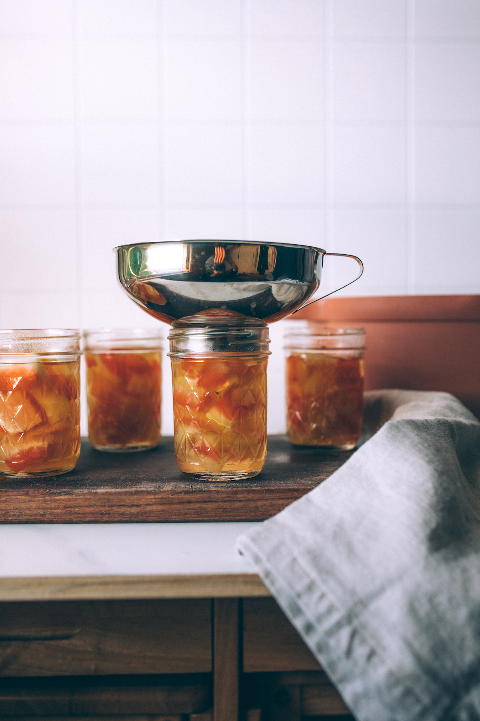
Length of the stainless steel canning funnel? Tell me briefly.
From one end to the other, the stainless steel canning funnel is roughly 16.2 cm.
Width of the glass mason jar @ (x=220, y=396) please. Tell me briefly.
The true width of the glass mason jar @ (x=220, y=396) is 6.4 cm.
